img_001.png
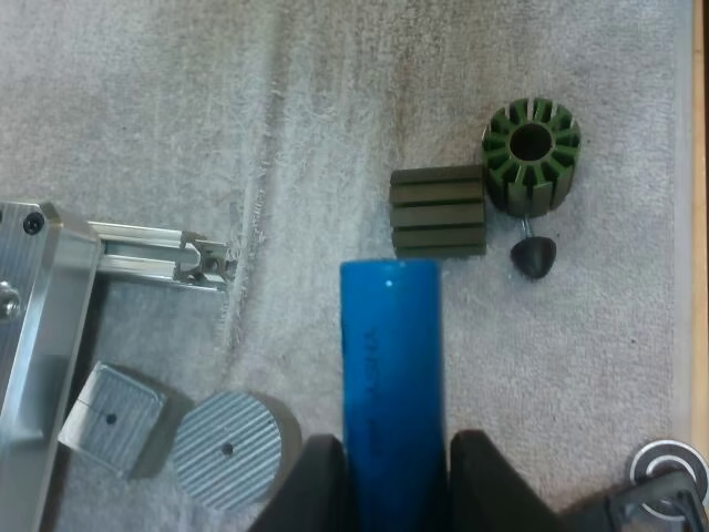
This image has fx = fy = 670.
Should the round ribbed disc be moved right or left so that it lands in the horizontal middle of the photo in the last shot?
Right

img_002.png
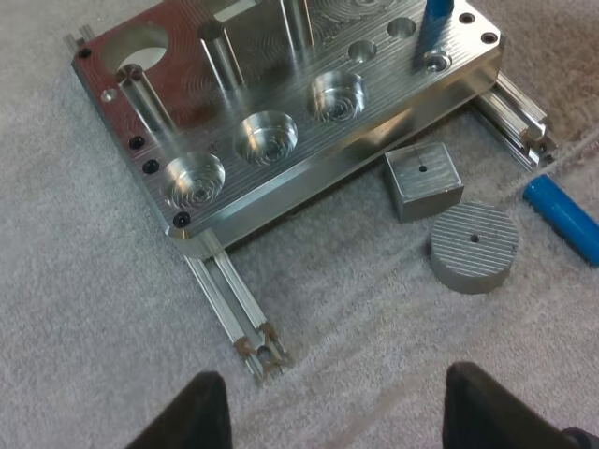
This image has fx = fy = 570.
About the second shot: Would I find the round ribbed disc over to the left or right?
Right

